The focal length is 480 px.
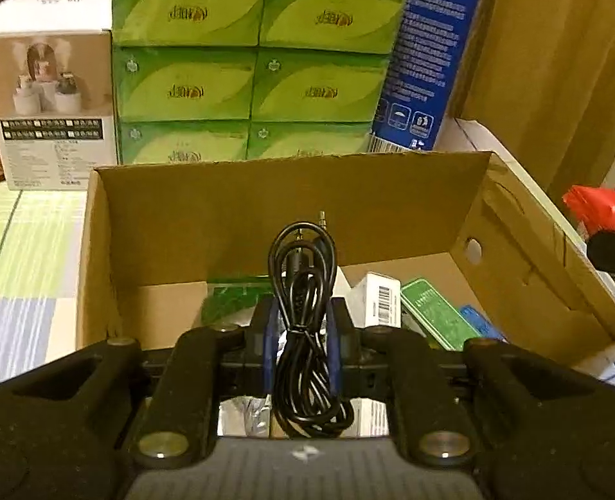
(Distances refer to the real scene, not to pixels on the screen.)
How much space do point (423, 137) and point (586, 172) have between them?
632mm

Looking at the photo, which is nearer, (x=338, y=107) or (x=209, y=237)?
(x=209, y=237)

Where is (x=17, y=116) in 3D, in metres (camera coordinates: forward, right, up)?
(0.385, -0.279, 0.120)

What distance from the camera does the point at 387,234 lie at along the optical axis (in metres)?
0.434

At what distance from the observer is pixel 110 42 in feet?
1.183

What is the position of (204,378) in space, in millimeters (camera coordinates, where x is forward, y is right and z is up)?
(82, -18, -23)

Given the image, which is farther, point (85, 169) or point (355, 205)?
point (85, 169)

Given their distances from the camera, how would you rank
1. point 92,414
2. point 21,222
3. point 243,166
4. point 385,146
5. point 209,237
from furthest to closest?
point 385,146 > point 21,222 > point 209,237 > point 243,166 > point 92,414

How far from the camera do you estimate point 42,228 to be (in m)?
0.419

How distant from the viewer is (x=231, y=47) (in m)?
0.393

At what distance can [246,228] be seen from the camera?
38.0cm

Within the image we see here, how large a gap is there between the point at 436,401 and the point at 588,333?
0.298m

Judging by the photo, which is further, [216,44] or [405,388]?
[216,44]

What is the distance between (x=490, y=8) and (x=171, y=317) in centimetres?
56.6

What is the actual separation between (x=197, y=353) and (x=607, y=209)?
19.0 cm

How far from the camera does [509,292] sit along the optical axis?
39.6 cm

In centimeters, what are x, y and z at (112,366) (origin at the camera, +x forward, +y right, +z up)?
(8.6, -3.7, -2.3)

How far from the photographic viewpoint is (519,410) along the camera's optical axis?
69mm

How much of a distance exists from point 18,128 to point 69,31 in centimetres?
11.6

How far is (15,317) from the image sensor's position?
34.7 cm

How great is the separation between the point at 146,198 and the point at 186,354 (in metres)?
0.261

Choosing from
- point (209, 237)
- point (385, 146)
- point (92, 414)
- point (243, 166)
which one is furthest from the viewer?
point (385, 146)

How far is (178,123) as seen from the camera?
17.37 inches
